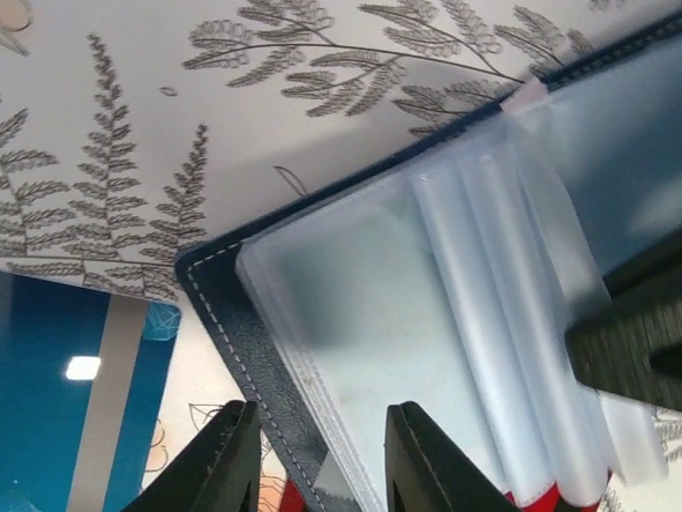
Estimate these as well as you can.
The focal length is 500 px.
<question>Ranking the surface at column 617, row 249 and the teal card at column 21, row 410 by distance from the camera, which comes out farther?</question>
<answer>surface at column 617, row 249</answer>
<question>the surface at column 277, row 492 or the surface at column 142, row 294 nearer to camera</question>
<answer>surface at column 142, row 294</answer>
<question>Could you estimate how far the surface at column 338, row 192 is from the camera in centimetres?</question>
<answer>12.1</answer>
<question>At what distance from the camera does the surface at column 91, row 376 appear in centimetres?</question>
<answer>11.9</answer>
